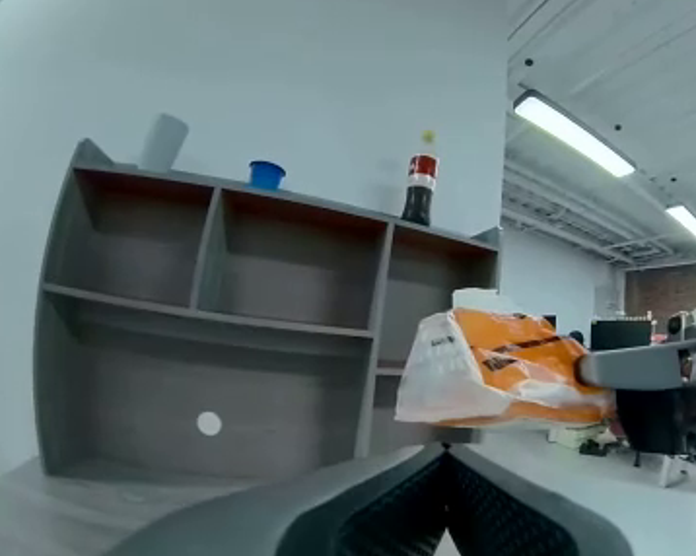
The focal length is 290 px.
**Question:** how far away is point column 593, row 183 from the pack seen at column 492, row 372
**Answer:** Approximately 12.2 feet

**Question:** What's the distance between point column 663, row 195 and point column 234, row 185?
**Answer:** Approximately 13.6 feet

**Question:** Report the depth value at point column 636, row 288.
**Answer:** Approximately 11.9 feet

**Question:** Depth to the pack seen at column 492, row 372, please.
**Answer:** Approximately 0.5 feet

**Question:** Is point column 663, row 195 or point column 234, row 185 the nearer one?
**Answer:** Point column 234, row 185

